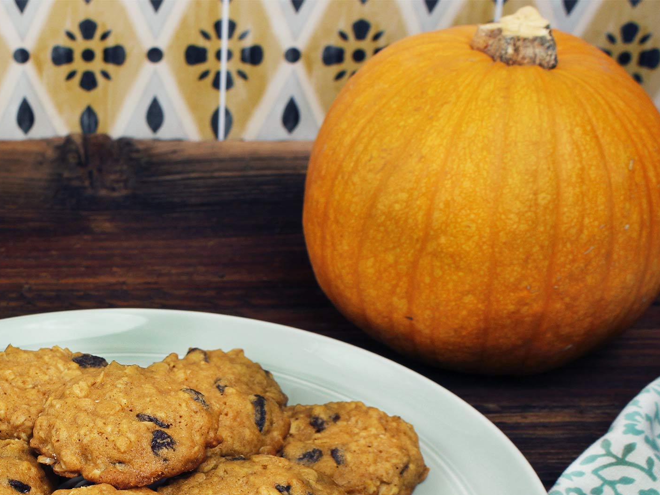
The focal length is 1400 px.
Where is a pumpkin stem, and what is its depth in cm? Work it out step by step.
Location: (517, 39)
Edges: (473, 35), (554, 43)
Size in pixels = √((554 - 473)² + (43 - 35)²) = 81 px
Actual size ≈ 3.4 cm
Depth = focal length · actual size / size in pixels = 1400 · 3.4 / 81 = 58.8 cm
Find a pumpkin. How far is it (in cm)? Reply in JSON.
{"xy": [493, 198], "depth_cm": 57.9}
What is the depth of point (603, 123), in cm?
58.6
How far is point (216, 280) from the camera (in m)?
0.715
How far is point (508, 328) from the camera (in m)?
0.606
